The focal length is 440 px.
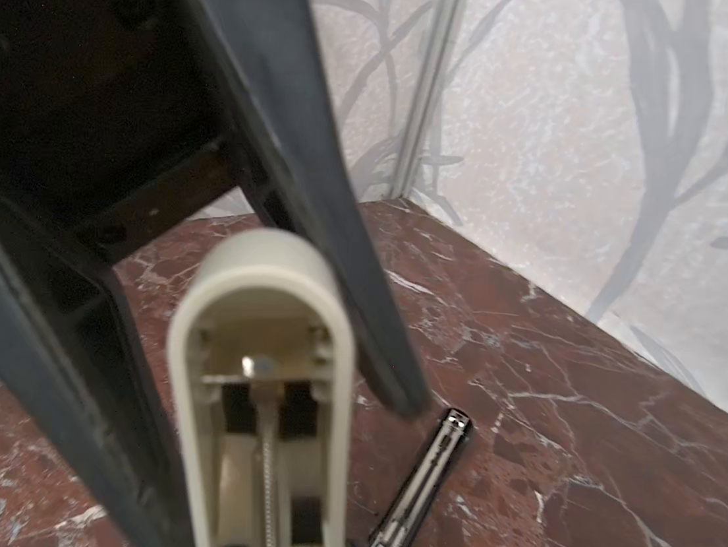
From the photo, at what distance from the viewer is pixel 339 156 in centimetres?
6.6

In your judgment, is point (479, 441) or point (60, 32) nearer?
point (60, 32)

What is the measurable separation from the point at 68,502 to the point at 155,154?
0.28 metres

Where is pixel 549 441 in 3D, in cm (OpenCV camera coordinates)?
(16.0, 14.3, 43.7)

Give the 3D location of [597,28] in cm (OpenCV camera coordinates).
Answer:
(27.2, -27.8, 64.0)

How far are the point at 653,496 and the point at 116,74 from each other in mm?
485

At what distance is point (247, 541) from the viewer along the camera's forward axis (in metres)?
0.06

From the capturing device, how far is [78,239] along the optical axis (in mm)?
97

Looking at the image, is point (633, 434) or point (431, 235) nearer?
point (633, 434)

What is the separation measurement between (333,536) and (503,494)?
35.6 cm

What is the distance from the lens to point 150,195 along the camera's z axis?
0.10 meters

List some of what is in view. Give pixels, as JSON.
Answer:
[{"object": "cream rounded shell", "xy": [261, 328]}]

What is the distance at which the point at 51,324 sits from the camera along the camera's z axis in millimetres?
56

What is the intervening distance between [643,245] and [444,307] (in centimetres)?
24.7

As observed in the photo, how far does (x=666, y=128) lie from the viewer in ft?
1.97

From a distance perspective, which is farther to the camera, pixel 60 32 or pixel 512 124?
pixel 512 124

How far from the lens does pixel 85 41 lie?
0.07m

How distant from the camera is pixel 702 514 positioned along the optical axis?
0.41 meters
